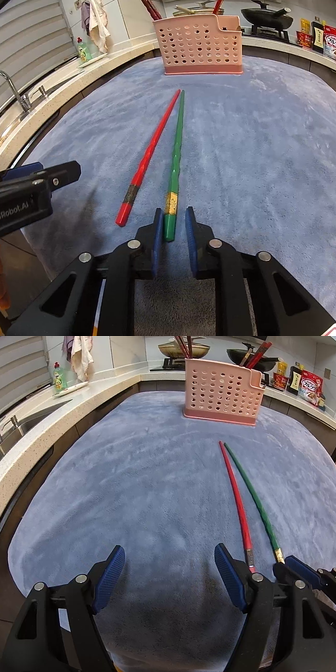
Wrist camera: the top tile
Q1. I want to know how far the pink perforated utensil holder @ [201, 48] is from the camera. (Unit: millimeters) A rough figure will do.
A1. roughly 269 mm

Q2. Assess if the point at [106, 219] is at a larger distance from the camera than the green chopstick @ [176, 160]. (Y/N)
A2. N

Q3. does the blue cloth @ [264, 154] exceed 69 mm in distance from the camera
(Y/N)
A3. Y

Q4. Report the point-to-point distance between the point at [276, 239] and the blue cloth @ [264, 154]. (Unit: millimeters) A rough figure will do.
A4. roughly 86 mm

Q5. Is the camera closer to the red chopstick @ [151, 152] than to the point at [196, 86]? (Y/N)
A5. Y

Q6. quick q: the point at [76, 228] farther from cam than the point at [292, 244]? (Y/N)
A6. Y

